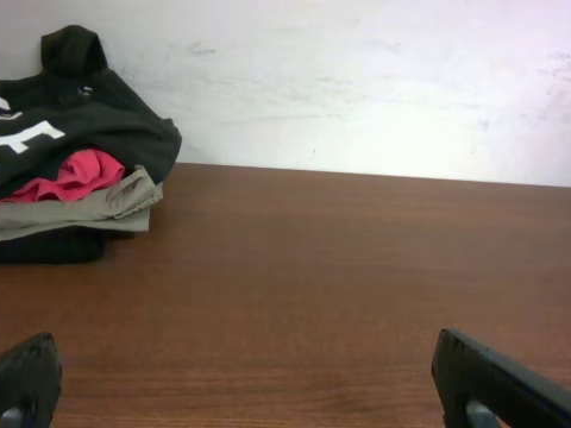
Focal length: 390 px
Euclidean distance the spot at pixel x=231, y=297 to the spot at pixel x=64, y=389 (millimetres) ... 153
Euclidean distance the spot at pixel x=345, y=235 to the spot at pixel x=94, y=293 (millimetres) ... 288
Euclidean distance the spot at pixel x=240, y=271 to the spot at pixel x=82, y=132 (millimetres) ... 213
